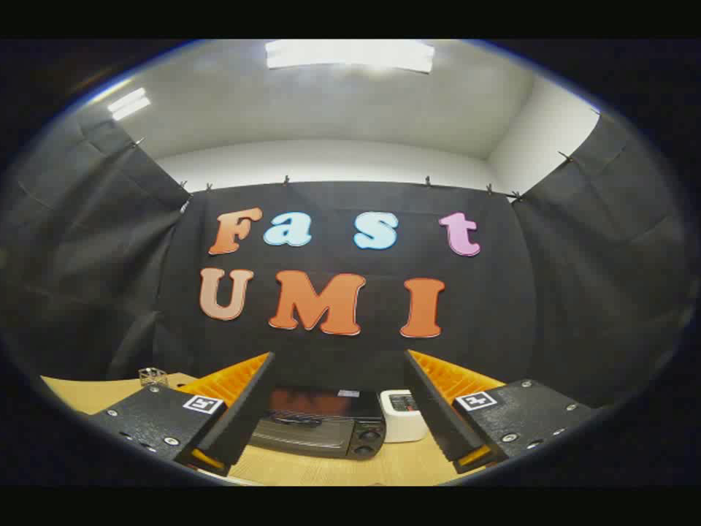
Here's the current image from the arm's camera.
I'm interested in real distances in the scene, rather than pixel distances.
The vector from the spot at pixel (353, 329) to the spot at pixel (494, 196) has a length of 1005 millimeters.
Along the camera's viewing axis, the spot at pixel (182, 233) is 1061 millimeters out.
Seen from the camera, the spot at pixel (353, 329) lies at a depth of 904 millimeters.
